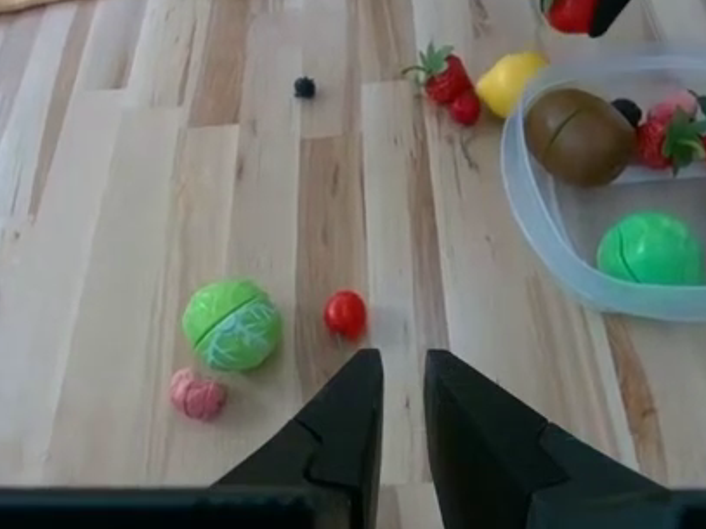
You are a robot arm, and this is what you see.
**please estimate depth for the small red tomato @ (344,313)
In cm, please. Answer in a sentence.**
The range from the camera to the small red tomato @ (344,313) is 31.1 centimetres.

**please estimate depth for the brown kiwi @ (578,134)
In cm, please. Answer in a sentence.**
The range from the camera to the brown kiwi @ (578,134) is 33.2 centimetres.

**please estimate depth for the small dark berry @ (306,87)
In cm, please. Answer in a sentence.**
The range from the camera to the small dark berry @ (306,87) is 40.1 centimetres.

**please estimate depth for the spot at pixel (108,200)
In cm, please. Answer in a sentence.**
The range from the camera to the spot at pixel (108,200) is 37.7 centimetres.

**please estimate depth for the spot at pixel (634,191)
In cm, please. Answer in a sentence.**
The range from the camera to the spot at pixel (634,191) is 34.7 centimetres.

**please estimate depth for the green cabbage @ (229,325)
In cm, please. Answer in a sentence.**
The range from the camera to the green cabbage @ (229,325) is 29.2 centimetres.

